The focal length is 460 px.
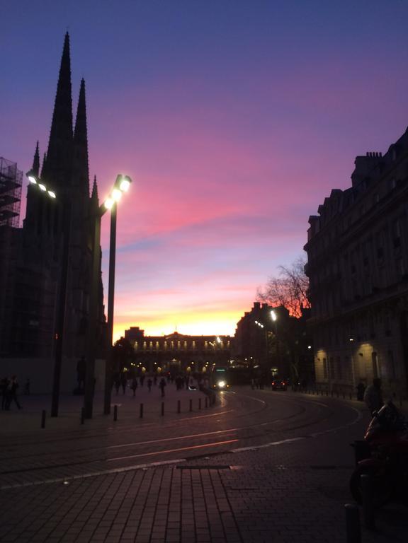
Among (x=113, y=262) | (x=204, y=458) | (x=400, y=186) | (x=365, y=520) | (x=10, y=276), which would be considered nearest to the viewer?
(x=365, y=520)

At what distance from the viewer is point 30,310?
5116 centimetres

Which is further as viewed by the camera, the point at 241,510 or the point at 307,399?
the point at 307,399

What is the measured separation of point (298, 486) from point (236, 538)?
279 centimetres

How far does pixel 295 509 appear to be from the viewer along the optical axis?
633 centimetres

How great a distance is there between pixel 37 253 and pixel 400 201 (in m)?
43.0

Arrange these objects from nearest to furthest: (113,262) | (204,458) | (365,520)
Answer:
(365,520) < (204,458) < (113,262)

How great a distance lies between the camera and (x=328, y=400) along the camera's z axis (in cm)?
3438

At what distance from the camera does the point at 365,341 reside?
138ft

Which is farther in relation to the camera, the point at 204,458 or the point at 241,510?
the point at 204,458

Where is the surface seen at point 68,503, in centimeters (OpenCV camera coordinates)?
(-196, 335, 664)

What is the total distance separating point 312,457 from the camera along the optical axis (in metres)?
10.5

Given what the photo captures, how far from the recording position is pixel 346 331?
47688 mm

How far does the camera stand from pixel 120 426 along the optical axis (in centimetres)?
1662

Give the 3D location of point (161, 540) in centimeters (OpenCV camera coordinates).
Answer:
(-48, 300, 512)

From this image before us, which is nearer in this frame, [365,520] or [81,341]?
[365,520]

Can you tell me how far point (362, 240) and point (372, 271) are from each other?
3.67 meters

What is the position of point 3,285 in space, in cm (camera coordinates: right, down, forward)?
(-1955, 134, 4488)

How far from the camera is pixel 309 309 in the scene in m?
71.9

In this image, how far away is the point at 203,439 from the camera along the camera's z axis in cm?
1334

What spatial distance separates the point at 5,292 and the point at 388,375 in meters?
36.0

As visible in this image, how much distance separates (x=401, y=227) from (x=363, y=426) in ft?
75.4

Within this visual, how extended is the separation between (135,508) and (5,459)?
5089 millimetres
